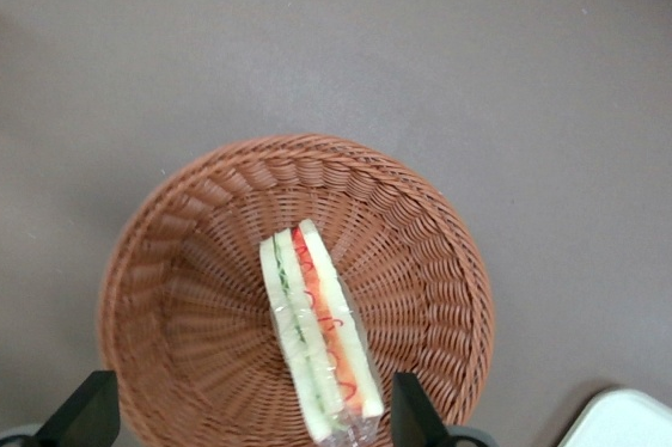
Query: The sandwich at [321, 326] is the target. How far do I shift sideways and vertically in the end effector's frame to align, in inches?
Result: 1.2 inches right, then 1.3 inches down
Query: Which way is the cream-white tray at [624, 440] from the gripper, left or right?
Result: Right
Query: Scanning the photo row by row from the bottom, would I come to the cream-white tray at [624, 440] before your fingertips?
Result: Yes
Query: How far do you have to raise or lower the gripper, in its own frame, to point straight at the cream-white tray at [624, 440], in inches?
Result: 6.7 inches down
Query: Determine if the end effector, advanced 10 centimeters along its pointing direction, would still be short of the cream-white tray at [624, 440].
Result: Yes
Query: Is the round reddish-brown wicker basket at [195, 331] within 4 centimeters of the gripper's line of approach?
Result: No
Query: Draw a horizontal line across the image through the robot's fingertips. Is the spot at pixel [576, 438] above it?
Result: No
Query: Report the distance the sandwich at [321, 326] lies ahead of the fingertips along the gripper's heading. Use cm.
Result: 13.4 centimeters
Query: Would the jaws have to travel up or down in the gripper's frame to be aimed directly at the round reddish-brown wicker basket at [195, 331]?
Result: Down
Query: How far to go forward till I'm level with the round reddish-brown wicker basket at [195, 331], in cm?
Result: 21.3 centimeters
